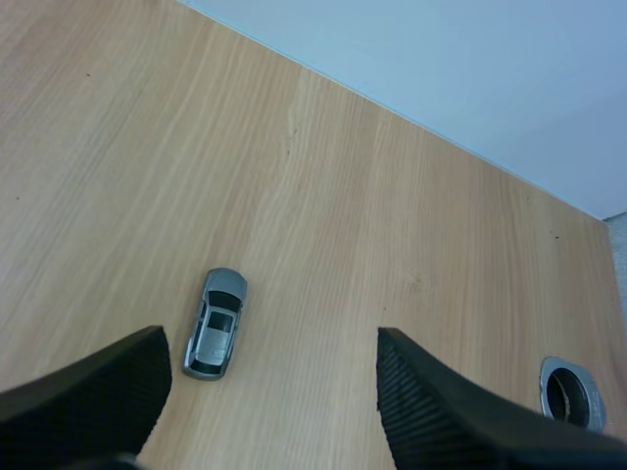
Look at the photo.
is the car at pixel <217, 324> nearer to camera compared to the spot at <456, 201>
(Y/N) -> Y
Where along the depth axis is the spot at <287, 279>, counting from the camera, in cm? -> About 27.3 cm.
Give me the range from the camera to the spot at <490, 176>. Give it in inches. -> Roughly 16.0 in.
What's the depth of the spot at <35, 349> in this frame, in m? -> The spot at <35, 349> sits about 0.201 m away.
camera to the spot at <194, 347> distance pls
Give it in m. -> About 0.214 m from the camera.
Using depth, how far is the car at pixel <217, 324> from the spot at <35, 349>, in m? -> Around 0.095 m.
